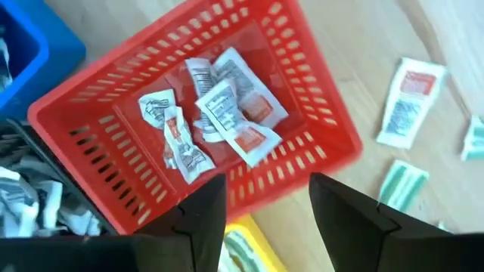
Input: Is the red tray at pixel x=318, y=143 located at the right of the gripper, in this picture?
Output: Yes.
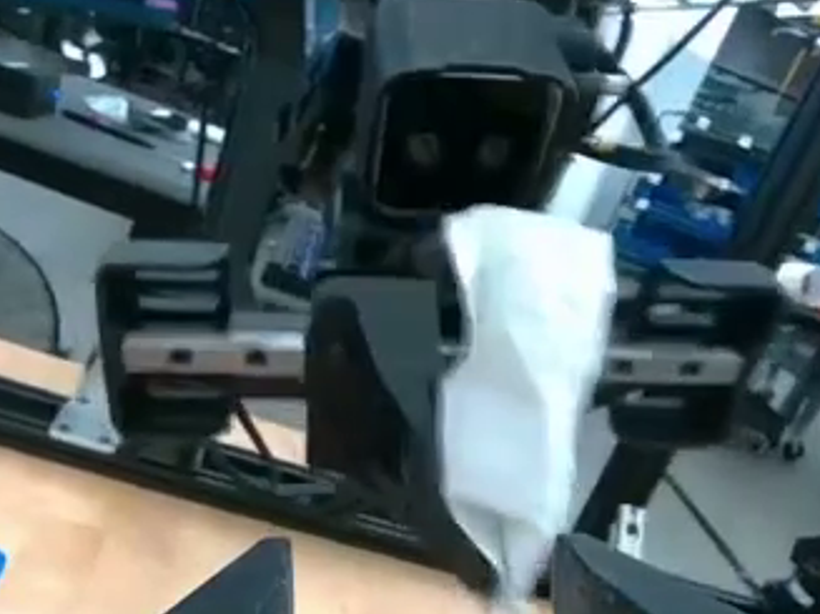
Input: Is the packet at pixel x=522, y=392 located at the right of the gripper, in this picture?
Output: Yes.
